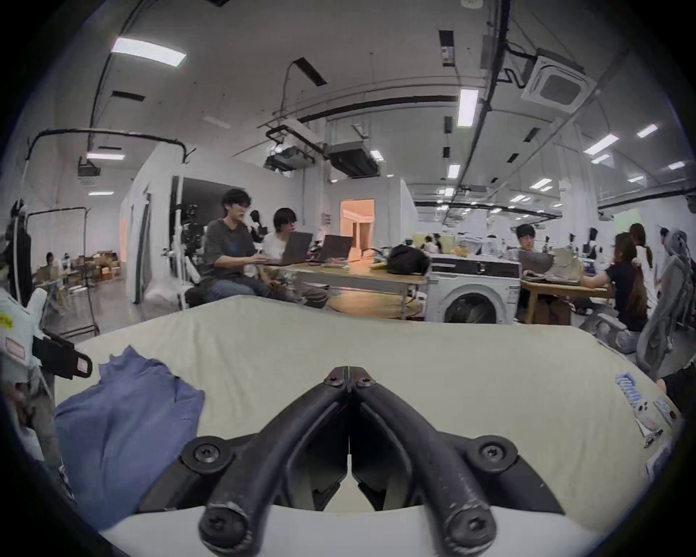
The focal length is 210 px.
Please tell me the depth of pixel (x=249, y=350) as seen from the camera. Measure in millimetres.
555 millimetres.
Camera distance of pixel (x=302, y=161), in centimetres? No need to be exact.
539 centimetres.
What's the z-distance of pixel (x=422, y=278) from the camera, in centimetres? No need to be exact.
107 centimetres.
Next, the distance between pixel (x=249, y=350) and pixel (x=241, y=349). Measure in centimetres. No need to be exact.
3 centimetres.
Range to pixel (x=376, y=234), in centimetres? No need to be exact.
621 centimetres.
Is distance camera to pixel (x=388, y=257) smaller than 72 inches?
Yes.
